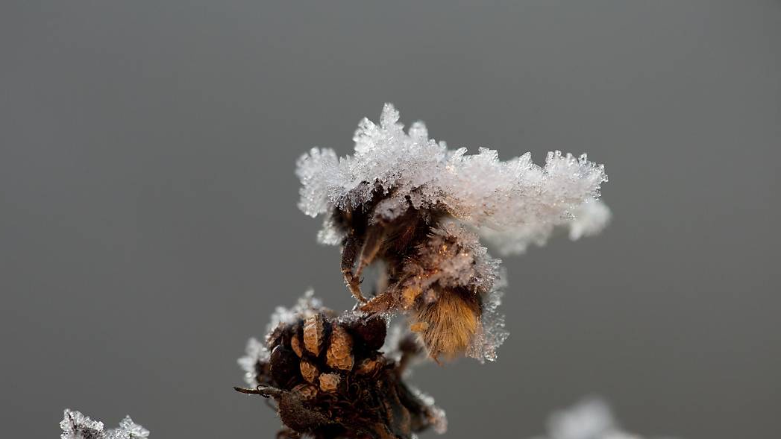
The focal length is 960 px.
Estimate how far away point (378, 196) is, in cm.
6.2
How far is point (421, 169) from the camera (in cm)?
6.1
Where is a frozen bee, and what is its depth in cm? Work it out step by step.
Position in the image: (438, 203)
Endpoints: (301, 209), (599, 229)
Span in the image = √((599 − 301)² + (229 − 209)²) = 299 px
Real span ≈ 1.9 cm
Depth = focal length × real span ÷ span in the image = 960 × 1.9 ÷ 299 = 6.1 cm
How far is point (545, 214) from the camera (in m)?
0.06
